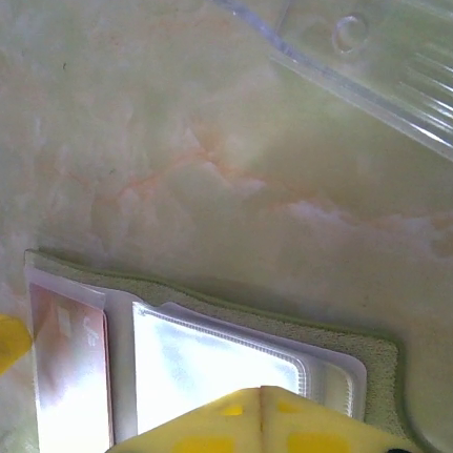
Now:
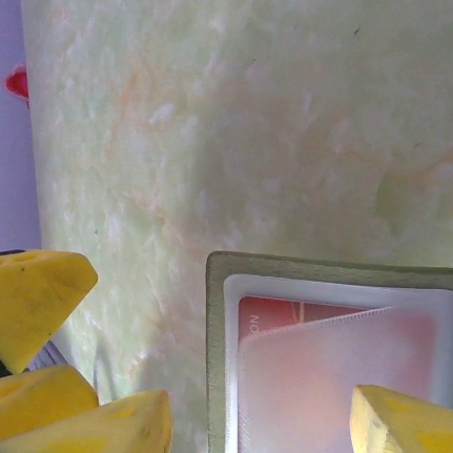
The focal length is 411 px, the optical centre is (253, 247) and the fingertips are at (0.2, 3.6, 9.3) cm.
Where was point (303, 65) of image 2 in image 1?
[31, 90]
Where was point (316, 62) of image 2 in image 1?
[40, 89]
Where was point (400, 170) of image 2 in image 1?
[104, 193]
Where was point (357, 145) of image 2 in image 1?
[75, 168]
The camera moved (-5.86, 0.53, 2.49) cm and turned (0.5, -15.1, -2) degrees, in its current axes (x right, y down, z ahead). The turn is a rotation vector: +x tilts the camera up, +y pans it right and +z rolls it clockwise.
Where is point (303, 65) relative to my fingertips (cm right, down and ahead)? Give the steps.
Match in image 1: (31, 90)
Lens distortion: small
With the camera's turn undone = (31, 90) rotated by (-0.5, 15.1, 2) degrees = (161, 104)
Disparity in x = 161 − 303 = -142 px
Pixels from centre = 161 − 253 = -92 px
Depth = (focal length × move right − pixels from centre × move ahead) / disparity = (411 × (-5.86) − (-92) × 2.49) / (-142) = (-2408.46 − (-229.08)) / (-142) = -2179.38 / (-142) = 15.3 cm
Right of the camera = (x − centre x) × depth / focal length = (303 − 253) × 15.3 / 411 = 1.9 cm
Down from the camera = (y − centre y) × depth / focal length = (65 − 247) × 15.3 / 411 = -6.8 cm
Offset = (right, down, depth) − fingertips = (1.9, -6.8, 15.3) − (0.2, 3.6, 9.3) = (1.7, -10.4, 6.0) cm
Between the fingers? no
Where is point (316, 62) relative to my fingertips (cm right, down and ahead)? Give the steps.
Match in image 1: (40, 89)
Lens distortion: small
With the camera's turn undone = (40, 89) rotated by (-0.5, 15.1, 2) degrees = (169, 102)
Disparity in x = 169 − 316 = -147 px
Pixels from centre = 169 − 253 = -84 px
Depth = (focal length × move right − pixels from centre × move ahead) / disparity = (411 × (-5.86) − (-84) × 2.49) / (-147) = (-2408.46 − (-209.16)) / (-147) = -2199.3 / (-147) = 15.0 cm
Right of the camera = (x − centre x) × depth / focal length = (316 − 253) × 15.0 / 411 = 2.3 cm
Down from the camera = (y − centre y) × depth / focal length = (62 − 247) × 15.0 / 411 = -6.8 cm
Offset = (right, down, depth) − fingertips = (2.3, -6.8, 15.0) − (0.2, 3.6, 9.3) = (2.1, -10.4, 5.7) cm
Between the fingers? no
